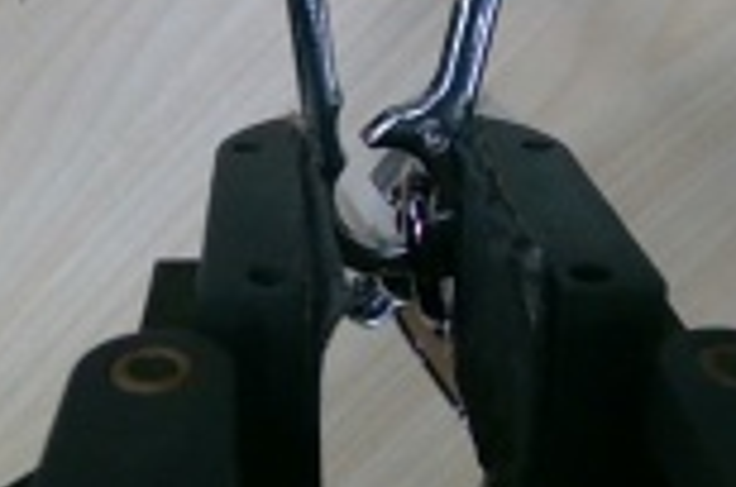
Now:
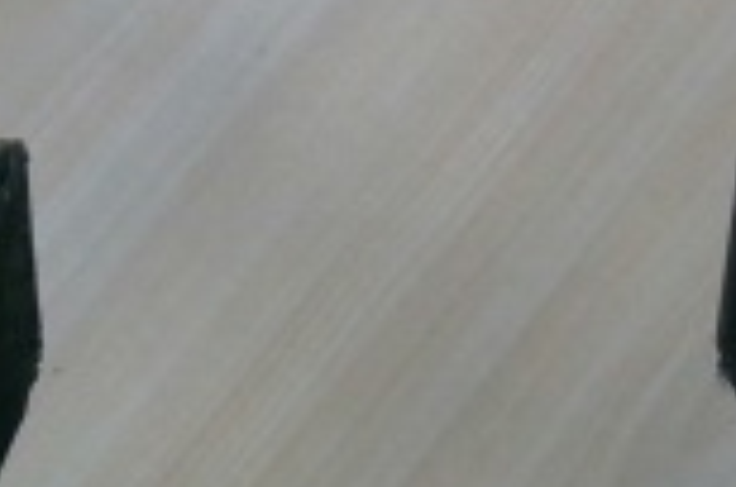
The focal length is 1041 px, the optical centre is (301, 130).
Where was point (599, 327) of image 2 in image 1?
out of view
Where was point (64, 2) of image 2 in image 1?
[647, 77]
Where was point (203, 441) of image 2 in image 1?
hidden
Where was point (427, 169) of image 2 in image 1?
out of view
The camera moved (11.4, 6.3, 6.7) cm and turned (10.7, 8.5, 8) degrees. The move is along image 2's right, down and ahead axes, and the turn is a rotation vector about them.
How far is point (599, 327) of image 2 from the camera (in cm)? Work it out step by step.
Same point in image 1: out of view, so can't triangulate
Depth ≈ 23.3 cm
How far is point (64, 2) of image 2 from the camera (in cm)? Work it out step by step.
Same point in image 1: (647, 77)
Lens distortion: small
With the camera's turn undone = (647, 77) rotated by (-10.7, -8.5, -8) degrees = (487, 235)
Disparity in x = 487 − 64 = 423 px
Pixels from centre = 487 − 301 = 186 px
Depth = (focal length × move right − pixels from centre × move ahead) / disparity = (1041 × 11.4 − 186 × 6.7) / 423 = (11867.4 − 1246.2) / 423 = 10621.2 / 423 = 25.1 cm
